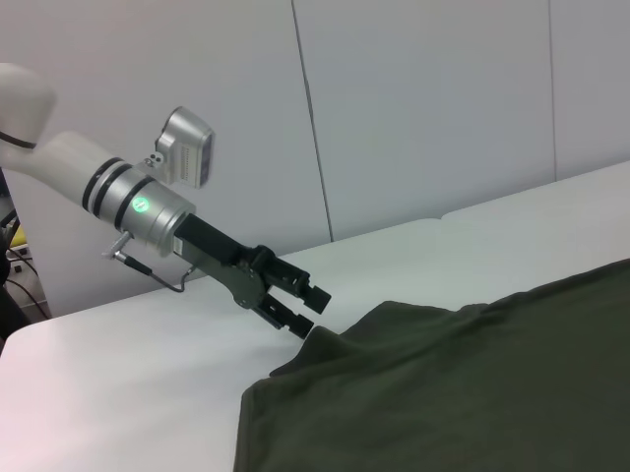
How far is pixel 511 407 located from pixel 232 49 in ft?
1.840

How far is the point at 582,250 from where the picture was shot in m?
0.688

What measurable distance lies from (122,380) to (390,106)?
519 mm

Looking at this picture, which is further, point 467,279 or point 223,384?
point 467,279

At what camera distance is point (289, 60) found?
80.0 centimetres

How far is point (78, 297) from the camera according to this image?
0.816 m

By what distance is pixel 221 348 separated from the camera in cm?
60.8

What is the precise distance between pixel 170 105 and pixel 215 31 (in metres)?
0.109

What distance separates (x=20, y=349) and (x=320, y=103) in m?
0.486

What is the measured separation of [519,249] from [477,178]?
238 millimetres

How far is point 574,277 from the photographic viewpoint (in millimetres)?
619

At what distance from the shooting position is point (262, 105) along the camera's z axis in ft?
2.651

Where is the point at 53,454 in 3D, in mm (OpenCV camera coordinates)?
(-213, 173, 480)

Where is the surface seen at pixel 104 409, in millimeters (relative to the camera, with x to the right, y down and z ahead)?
(-191, 153, 534)

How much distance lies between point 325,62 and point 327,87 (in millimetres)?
32

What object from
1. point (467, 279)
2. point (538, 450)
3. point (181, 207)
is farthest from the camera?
point (467, 279)

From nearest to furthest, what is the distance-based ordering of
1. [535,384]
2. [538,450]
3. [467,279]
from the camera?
[538,450]
[535,384]
[467,279]

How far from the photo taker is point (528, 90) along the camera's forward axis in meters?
0.913

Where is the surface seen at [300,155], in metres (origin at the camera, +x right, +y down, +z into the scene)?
(-0.028, -0.117, 0.844)

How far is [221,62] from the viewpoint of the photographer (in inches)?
30.57

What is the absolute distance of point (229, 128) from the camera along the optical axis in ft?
2.642

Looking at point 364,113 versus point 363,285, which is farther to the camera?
point 364,113
